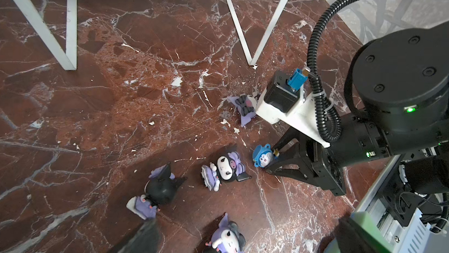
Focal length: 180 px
To fit around the blue-headed toy at pixel (264, 155), the fingers should spread 0.032 m.
In the real scene, the purple toy at pixel (224, 249) and the blue-headed toy at pixel (264, 155) are separated by 0.123 m, point to point.
